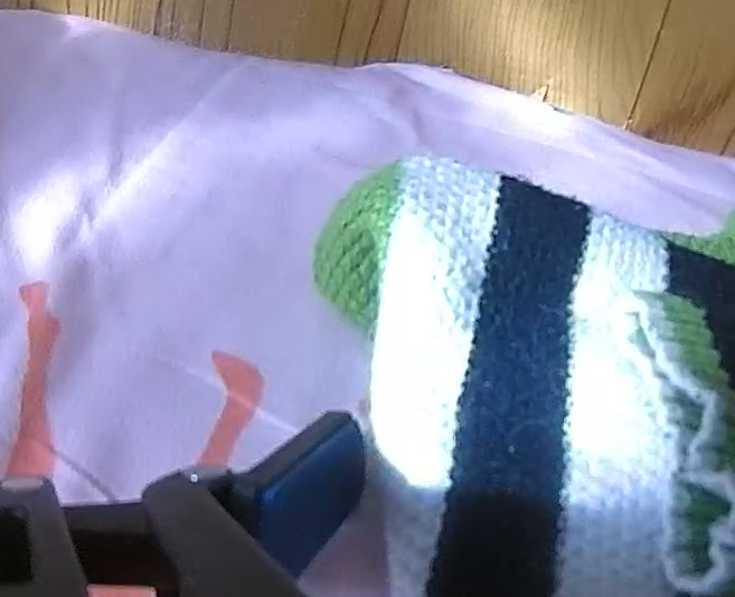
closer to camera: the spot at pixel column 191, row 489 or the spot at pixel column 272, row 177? The spot at pixel column 191, row 489.
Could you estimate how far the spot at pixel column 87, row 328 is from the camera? 6.8 inches.
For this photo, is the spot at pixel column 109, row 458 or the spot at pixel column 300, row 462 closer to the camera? The spot at pixel column 300, row 462.
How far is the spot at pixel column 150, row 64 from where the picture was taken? 10.0 inches.
